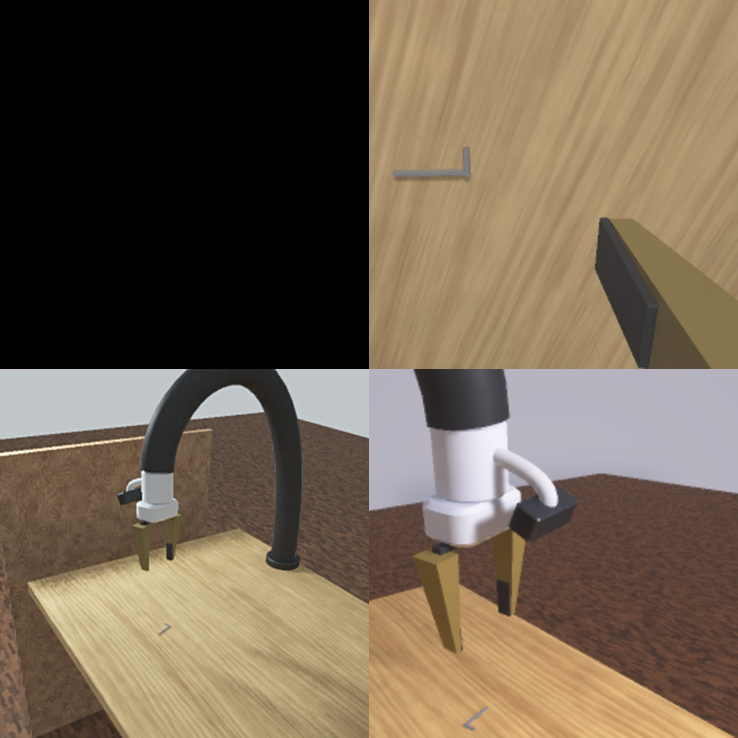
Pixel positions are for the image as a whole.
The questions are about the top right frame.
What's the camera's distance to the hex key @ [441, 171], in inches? Approx. 10.4 in
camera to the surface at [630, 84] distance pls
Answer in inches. Approx. 10.0 in
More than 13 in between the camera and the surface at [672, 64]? No
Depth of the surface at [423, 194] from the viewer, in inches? Approx. 10.7 in
